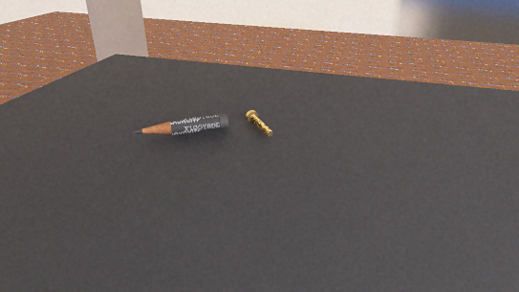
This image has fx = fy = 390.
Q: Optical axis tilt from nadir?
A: 60 degrees
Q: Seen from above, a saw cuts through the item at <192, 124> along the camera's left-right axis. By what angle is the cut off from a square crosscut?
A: 77 degrees
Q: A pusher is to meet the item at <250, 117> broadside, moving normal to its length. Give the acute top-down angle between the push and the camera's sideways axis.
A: 24 degrees
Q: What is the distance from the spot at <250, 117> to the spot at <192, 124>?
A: 2.8 in
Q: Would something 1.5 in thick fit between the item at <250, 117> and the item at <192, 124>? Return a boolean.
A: False
